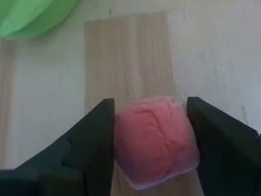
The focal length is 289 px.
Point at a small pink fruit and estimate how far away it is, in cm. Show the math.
Position in the image: (155, 137)
Endpoints: (138, 101), (168, 179)
Span in pixels = √((168 − 138)² + (179 − 101)²) = 84 px
True span ≈ 2.6 cm
Distance = focal length × true span ÷ span in pixels = 289 × 2.6 ÷ 84 = 8.9 cm
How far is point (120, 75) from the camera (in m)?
0.124
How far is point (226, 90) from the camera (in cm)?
11.3
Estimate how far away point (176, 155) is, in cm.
8.7
